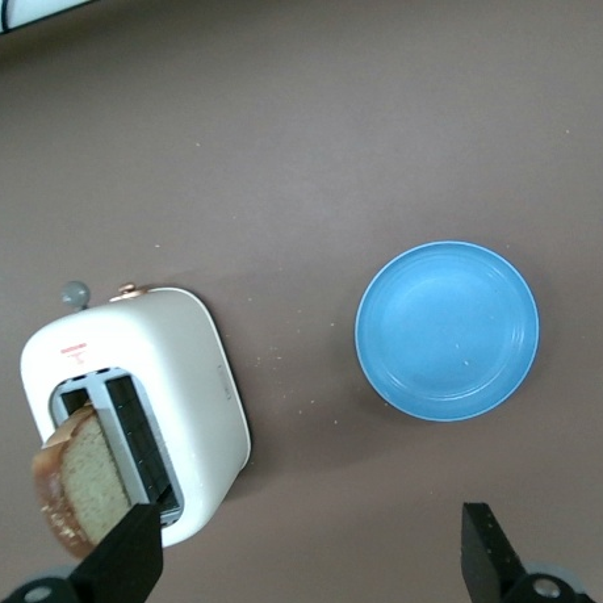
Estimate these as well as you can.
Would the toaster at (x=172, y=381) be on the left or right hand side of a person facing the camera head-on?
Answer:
right
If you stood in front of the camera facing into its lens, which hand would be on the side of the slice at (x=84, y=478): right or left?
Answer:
right
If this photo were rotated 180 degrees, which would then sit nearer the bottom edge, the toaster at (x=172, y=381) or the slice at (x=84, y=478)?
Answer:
the toaster
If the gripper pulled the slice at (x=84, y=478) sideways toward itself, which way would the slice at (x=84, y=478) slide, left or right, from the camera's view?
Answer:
right
